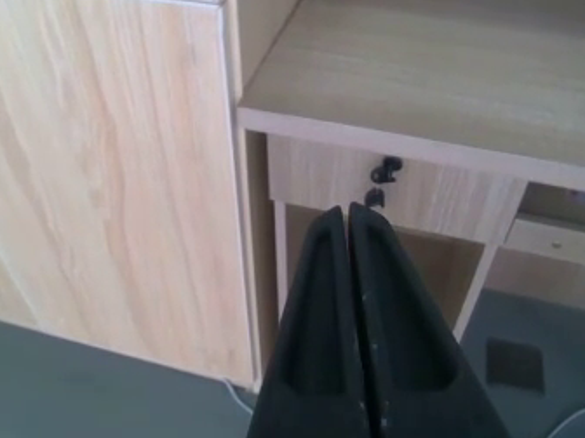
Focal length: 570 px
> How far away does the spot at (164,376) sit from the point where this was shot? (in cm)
103.9
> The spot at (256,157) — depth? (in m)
0.686
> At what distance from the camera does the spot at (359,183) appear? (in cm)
65.7
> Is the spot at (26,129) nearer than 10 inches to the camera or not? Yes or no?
No.
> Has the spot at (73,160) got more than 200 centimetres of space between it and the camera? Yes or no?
No.
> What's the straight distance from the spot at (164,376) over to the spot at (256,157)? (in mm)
543
